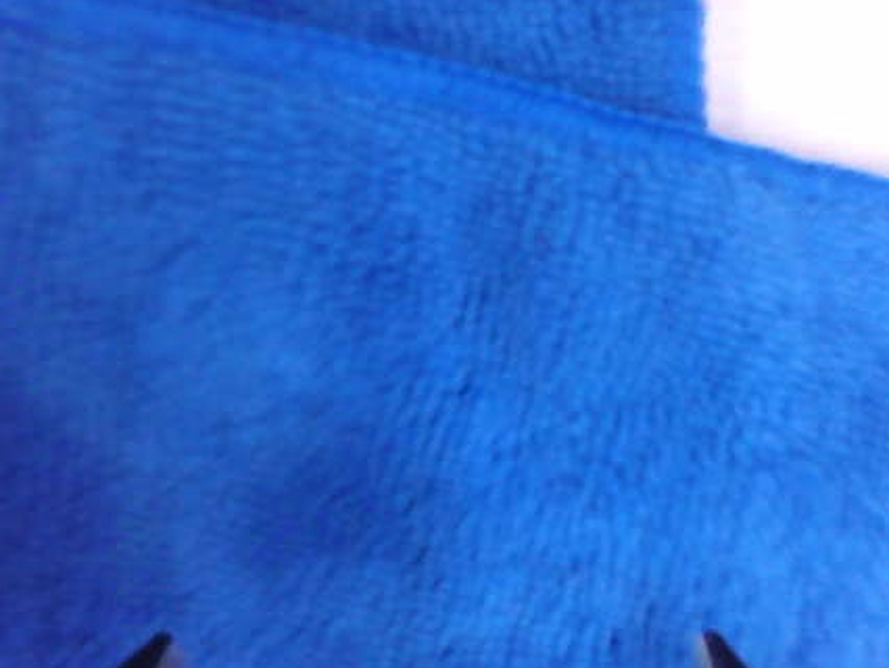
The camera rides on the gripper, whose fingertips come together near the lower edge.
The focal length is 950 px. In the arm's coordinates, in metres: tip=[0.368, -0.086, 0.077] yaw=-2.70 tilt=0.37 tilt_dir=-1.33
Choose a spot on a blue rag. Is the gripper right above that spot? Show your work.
Blue rag: pixel (385, 366)
Going straight down, the gripper lands at: (446, 537)
Offset right in the picture ≈ -0.008 m
Offset up in the picture ≈ 0.023 m
Picture right, in the arm's axes = (cos(yaw), sin(yaw)) = (cos(-2.70), sin(-2.70)) = (-0.904, -0.427)
Picture up, in the arm's axes = (-sin(yaw), cos(yaw)) = (0.427, -0.904)
Move = offset right * picture right + offset up * picture up = -0.008 * (-0.904, -0.427) + 0.023 * (0.427, -0.904) = (0.017, -0.017) m
Goal = tip + move = (0.368, -0.086) + (0.017, -0.017) = (0.385, -0.103) m
Distance to move = sqrt(0.017^2 + (-0.017)^2) = 0.024 m
Lined up (within 0.02 m)? 0.024 >= 0.02, so no
